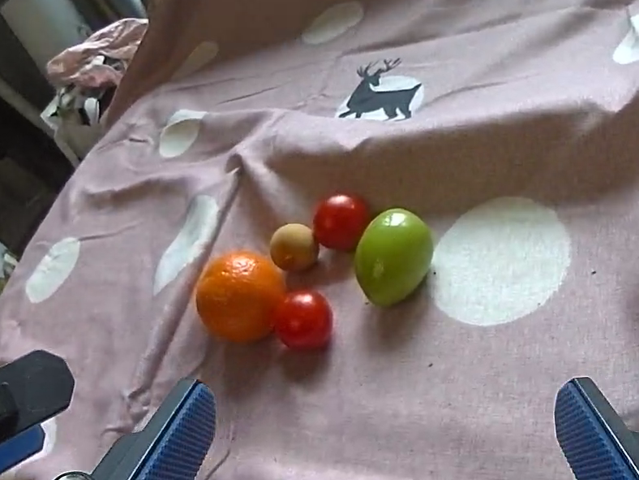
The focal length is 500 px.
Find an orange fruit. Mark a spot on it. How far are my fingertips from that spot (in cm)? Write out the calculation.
Where the fingertips would meet: at (393, 386), depth ≈ 12.9 cm
Orange fruit: at (239, 286), depth ≈ 23.0 cm
Forward = object depth - fingertip depth = 23.0 - 12.9 = 10.1 cm
Right of the fingertips ≈ -7.2 cm
Down from the fingertips ≈ -1.8 cm
Distance = sqrt(forward^2 + right^2 + down^2) = sqrt(10.1^2 + (-7.2)^2 + (-1.8)^2) = 12.5 cm
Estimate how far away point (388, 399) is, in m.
0.20
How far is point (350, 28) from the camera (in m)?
0.46
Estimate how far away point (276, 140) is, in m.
0.30
